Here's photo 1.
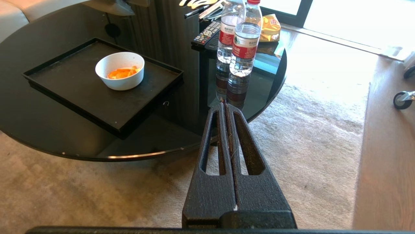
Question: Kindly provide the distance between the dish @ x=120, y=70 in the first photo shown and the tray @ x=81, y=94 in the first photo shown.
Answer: 119 mm

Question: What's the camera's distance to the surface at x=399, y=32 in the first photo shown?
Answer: 1449 mm

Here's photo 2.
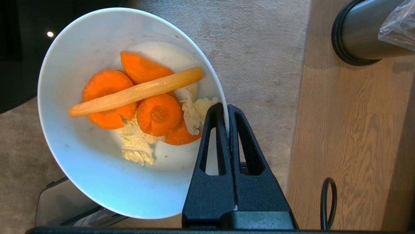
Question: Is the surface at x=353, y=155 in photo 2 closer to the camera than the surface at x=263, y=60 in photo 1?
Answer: nope

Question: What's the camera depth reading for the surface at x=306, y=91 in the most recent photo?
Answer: 767 mm

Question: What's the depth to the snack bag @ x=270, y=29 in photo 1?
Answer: 704 mm

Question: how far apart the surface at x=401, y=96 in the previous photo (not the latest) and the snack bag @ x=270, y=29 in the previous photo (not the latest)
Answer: 1034 mm

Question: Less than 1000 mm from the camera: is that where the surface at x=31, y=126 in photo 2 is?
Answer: yep

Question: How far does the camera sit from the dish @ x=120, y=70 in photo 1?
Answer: 577 mm

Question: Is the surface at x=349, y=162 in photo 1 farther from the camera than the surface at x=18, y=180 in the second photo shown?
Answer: yep

